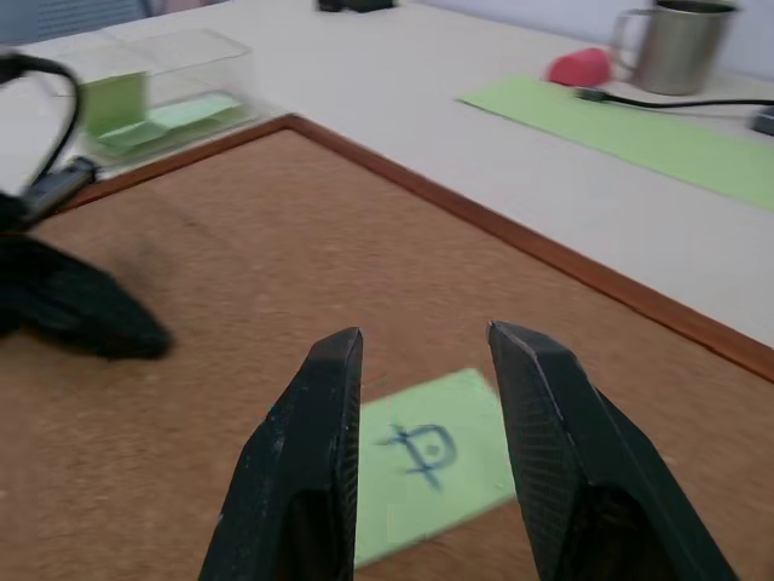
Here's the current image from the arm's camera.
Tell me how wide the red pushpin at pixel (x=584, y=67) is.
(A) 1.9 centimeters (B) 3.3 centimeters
B
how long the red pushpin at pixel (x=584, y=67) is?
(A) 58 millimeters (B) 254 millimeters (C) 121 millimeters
A
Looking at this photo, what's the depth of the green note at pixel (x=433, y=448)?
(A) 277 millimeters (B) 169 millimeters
B
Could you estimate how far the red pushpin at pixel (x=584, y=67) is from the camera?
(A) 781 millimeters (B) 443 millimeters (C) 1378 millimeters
B
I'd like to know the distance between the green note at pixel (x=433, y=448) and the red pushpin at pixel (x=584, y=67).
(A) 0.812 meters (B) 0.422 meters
B
